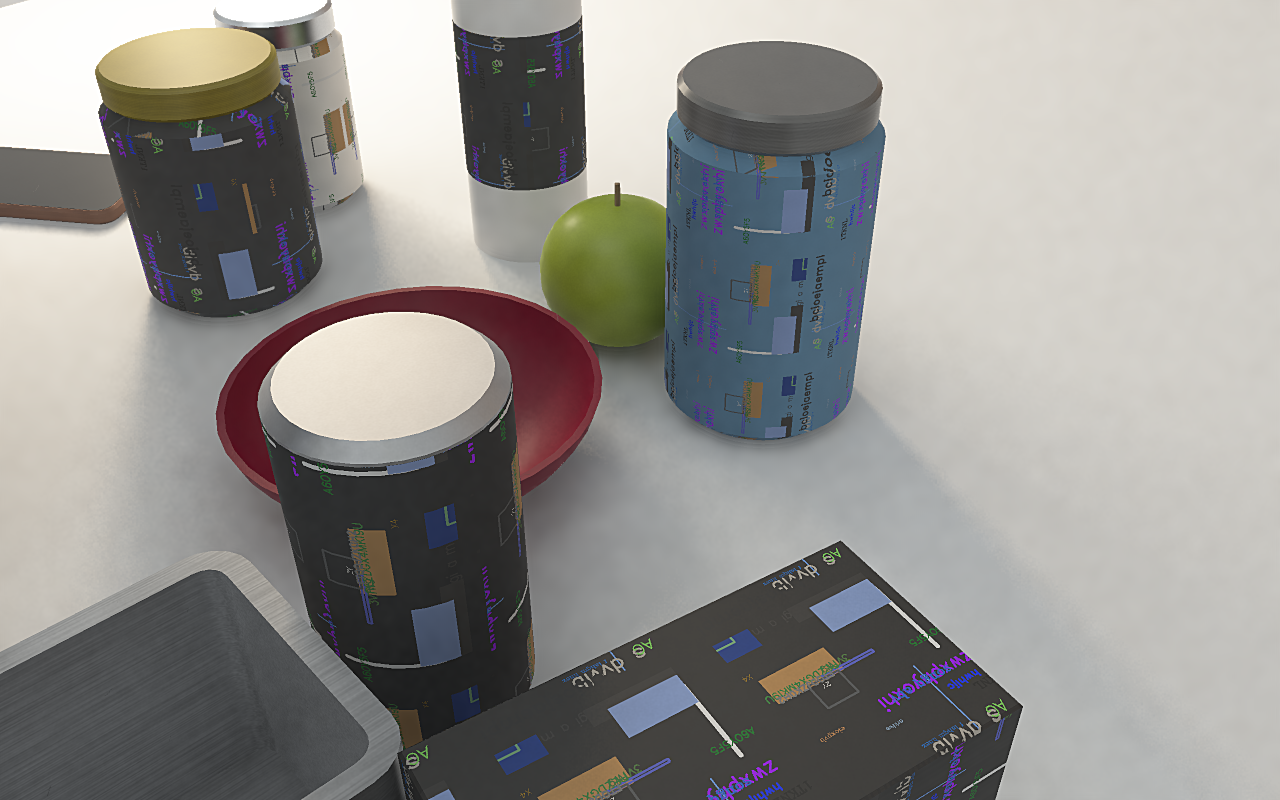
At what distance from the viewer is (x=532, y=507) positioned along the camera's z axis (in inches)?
17.74

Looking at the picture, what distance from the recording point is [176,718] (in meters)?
0.331

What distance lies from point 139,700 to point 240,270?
26.4 centimetres

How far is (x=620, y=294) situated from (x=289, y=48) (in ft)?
0.741

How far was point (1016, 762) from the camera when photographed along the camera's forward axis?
14.13 inches

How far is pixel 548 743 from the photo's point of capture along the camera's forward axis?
26.7 centimetres

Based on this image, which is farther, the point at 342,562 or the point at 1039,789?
the point at 1039,789

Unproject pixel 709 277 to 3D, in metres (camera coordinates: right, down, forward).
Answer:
(0.026, -0.045, 0.439)

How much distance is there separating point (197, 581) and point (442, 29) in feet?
2.078

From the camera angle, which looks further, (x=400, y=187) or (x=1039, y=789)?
(x=400, y=187)

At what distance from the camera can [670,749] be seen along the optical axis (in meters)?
0.266

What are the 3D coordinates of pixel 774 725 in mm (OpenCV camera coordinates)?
(31, 74, 271)

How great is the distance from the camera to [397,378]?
1.015 feet

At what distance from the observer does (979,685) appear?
0.918 ft

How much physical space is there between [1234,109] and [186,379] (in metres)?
0.638

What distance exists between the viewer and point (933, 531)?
0.440 meters

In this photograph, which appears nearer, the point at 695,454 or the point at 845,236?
the point at 845,236

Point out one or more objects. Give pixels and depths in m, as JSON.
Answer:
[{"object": "can", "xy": [406, 511], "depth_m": 0.298}]
